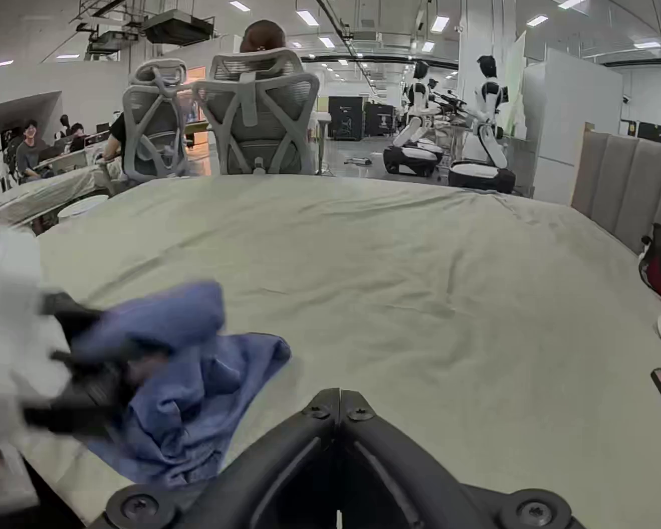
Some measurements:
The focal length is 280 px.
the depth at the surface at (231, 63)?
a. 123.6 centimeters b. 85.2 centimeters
b
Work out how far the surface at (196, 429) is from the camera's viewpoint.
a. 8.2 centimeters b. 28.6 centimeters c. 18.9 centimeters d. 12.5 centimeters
c
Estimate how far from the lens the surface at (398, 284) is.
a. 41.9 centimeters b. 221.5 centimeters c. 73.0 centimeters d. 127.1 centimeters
a
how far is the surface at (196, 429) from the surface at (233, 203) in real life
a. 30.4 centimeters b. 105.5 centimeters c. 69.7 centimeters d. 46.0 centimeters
c
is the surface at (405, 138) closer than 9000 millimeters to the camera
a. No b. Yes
b
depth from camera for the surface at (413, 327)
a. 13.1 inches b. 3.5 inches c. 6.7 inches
a
